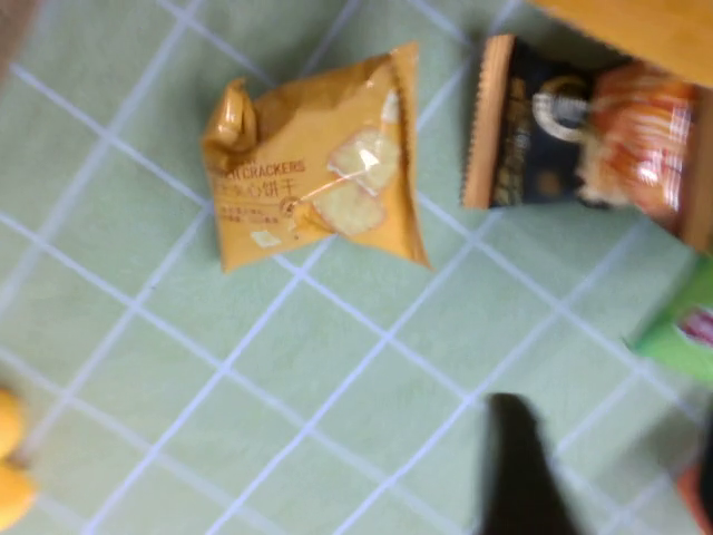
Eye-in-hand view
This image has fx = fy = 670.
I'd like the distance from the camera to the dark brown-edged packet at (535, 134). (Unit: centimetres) Around 21.7 cm.
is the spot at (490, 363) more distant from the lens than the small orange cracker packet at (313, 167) Yes
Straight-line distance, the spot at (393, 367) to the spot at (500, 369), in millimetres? I get 40 mm.
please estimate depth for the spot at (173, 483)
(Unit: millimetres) The depth is 274 mm.
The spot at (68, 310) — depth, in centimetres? That's 25.6 cm.
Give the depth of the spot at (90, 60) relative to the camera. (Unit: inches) Looks like 9.0 in.
